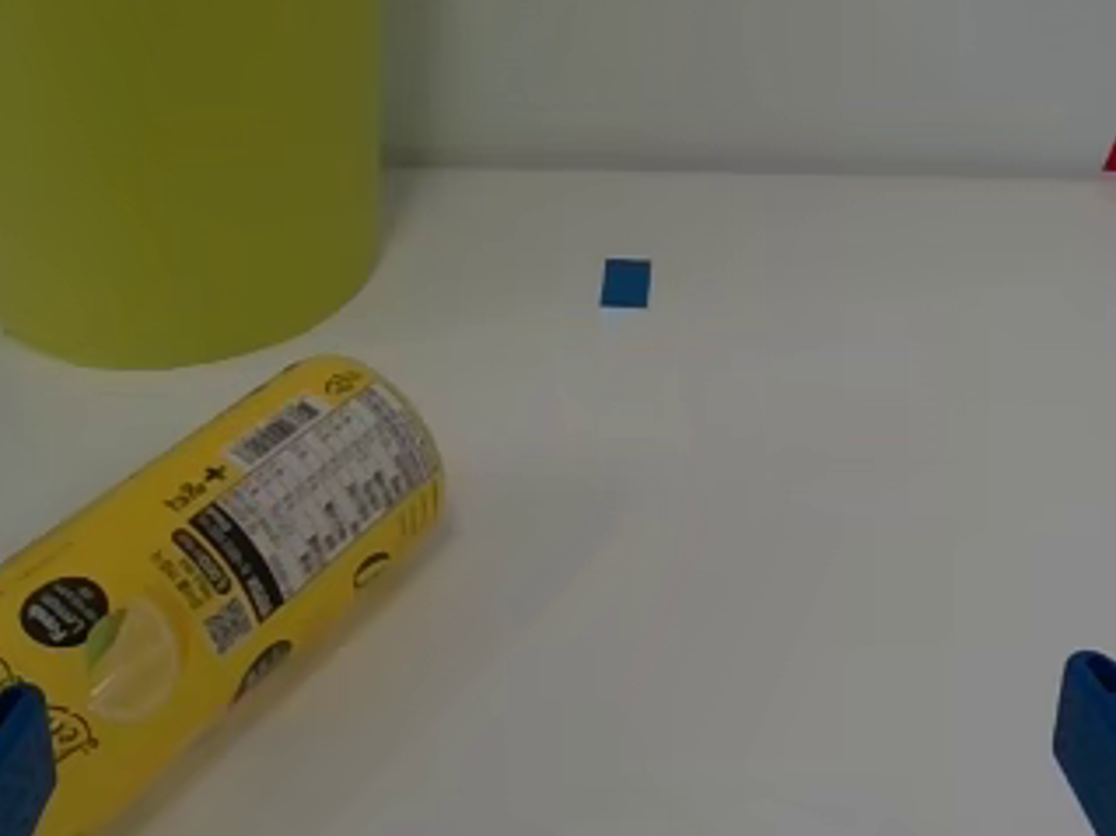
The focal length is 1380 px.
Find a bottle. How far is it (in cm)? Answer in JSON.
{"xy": [145, 592], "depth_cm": 32.5}
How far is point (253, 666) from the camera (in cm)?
34.6
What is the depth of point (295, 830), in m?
0.337
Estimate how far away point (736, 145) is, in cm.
65.1
